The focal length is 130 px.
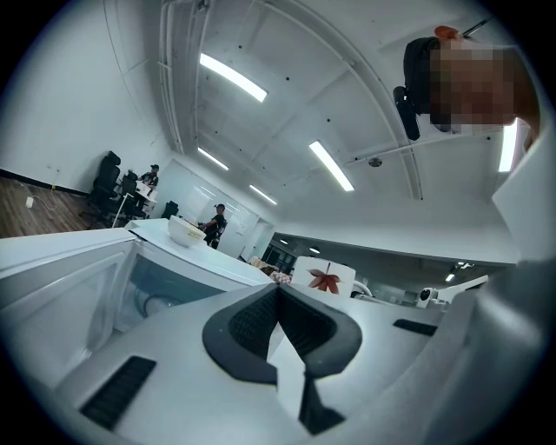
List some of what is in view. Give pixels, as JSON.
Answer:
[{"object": "cup", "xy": [322, 277]}]

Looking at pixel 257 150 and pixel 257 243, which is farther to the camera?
pixel 257 243

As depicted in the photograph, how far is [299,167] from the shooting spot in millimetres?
3732

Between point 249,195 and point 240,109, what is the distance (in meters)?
3.425

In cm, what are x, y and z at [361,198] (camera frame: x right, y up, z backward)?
(228.6, 61.4, -320.7)

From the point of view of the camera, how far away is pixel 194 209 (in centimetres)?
443.2

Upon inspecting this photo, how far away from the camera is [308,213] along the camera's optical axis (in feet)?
15.186

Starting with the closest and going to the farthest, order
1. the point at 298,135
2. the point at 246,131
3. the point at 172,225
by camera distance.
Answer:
1. the point at 172,225
2. the point at 298,135
3. the point at 246,131

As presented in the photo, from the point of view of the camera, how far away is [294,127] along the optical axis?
2582 millimetres

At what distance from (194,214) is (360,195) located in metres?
5.568

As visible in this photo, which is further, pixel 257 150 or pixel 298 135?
pixel 257 150

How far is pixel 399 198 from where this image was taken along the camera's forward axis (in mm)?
2397

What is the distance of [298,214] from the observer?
5063mm

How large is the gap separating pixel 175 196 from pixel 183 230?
17.515ft

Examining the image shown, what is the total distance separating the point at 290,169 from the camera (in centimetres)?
404.2

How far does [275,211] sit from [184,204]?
378.3 cm

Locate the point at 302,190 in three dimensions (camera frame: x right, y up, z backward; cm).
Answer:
(89.7, 110.0, -464.6)

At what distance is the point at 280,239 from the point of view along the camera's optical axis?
5.636m
